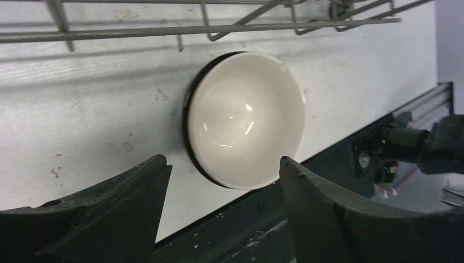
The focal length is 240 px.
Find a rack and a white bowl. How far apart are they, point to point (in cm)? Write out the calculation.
Rack: at (342, 10), depth ≈ 35.2 cm
White bowl: at (245, 118), depth ≈ 26.7 cm
Offset across the image ≈ 22.5 cm
Depth offset = 35.2 - 26.7 = 8.5 cm
Total distance = √(offset across the image² + depth offset²) = √(22.5² + 8.5²) = 24.1 cm
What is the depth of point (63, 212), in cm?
5.9
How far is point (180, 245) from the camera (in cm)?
26.5
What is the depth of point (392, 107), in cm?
46.5
